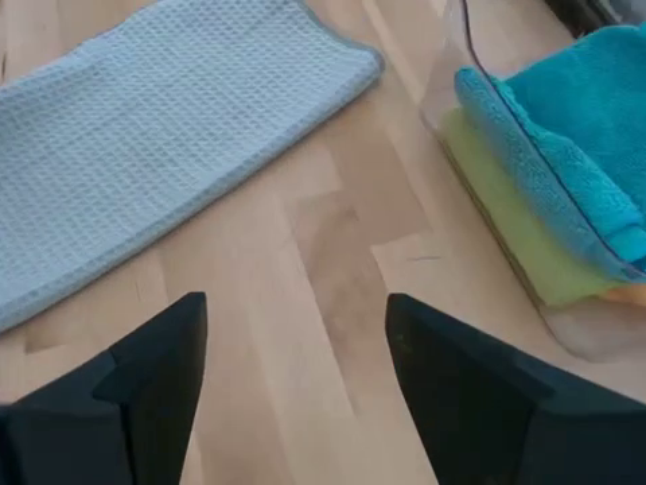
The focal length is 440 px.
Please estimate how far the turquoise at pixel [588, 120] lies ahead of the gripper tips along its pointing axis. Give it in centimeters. 18.7
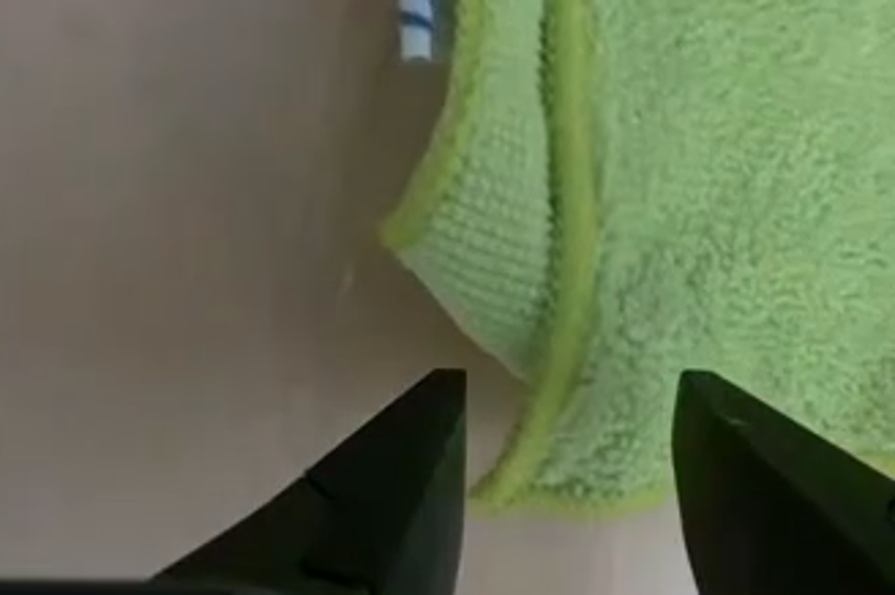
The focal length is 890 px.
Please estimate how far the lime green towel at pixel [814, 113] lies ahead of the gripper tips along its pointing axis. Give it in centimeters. 4.0
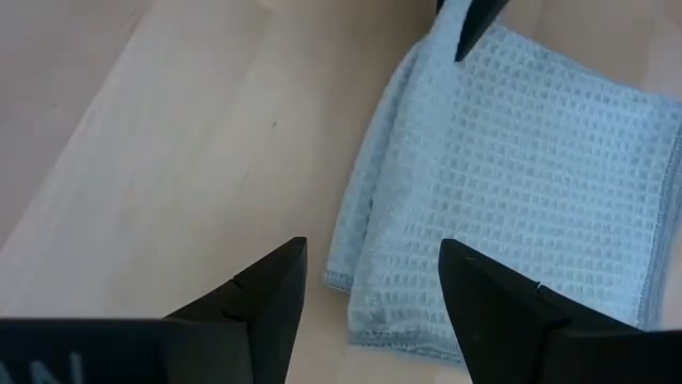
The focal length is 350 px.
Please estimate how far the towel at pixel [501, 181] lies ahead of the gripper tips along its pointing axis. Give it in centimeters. 7.5
